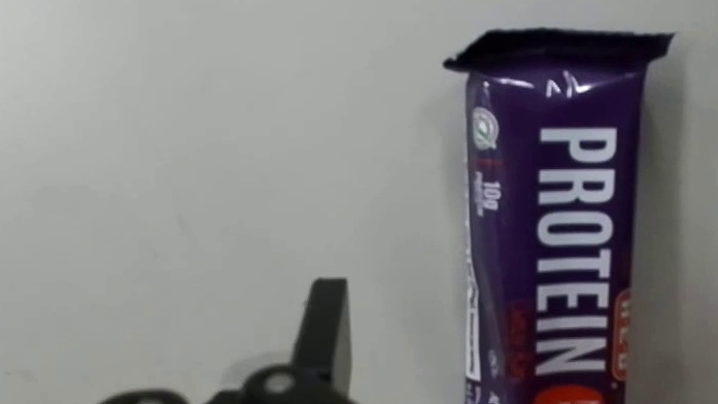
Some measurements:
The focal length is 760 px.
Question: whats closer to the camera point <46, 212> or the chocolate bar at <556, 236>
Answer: chocolate bar at <556, 236>

